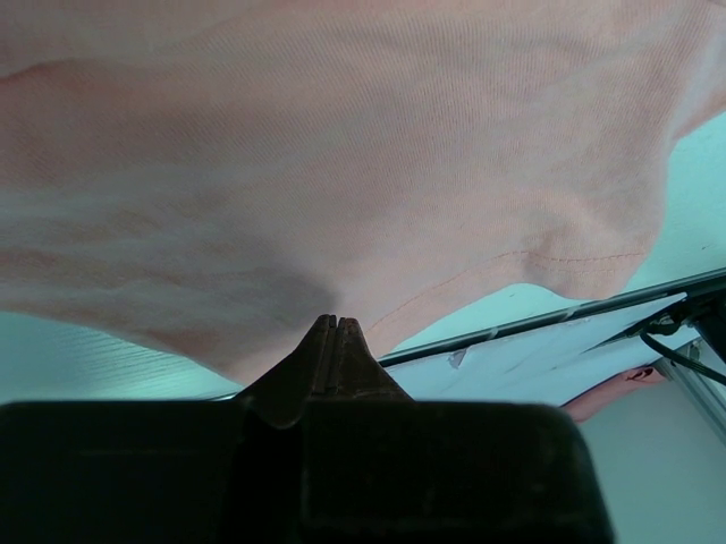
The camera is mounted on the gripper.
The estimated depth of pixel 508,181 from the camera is 0.13 meters.
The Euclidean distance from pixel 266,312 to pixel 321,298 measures 0.02 meters.
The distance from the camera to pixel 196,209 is 0.09 meters.
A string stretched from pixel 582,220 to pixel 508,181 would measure 0.04 meters.
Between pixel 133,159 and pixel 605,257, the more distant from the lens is pixel 605,257.
